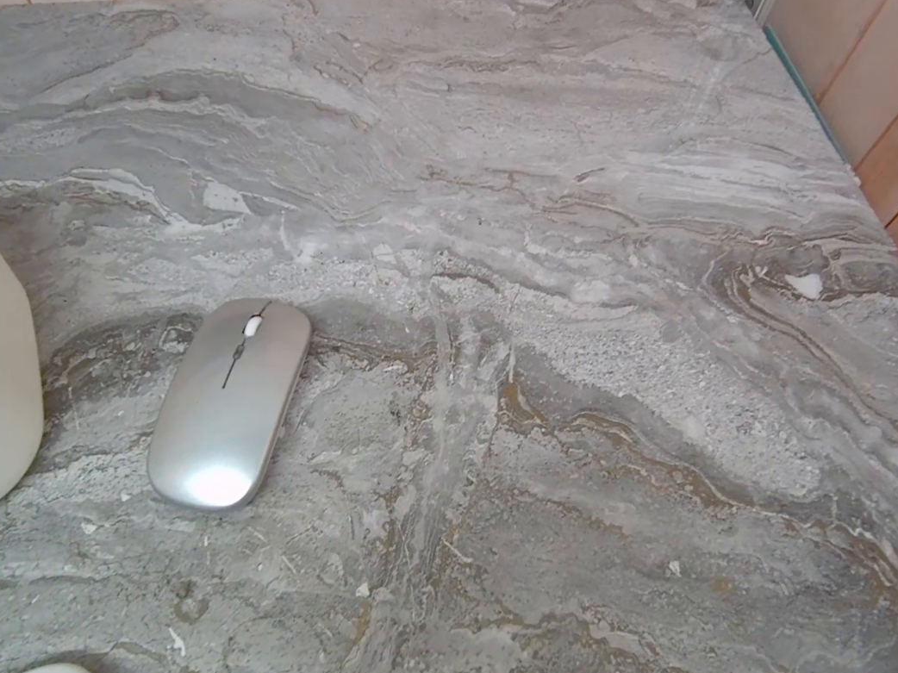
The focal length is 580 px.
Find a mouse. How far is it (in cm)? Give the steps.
Position in the image: (226, 404)
Edges: (191, 506), (261, 299)
Span in the image = √((261 - 191)² + (506 - 299)²) = 219 px
Actual span ≈ 10.8 cm
Distance from the camera = focal length · actual span / span in the image = 580 · 10.8 / 219 = 28.6 cm
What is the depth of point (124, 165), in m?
0.384
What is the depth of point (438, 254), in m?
0.356
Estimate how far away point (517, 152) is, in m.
0.400
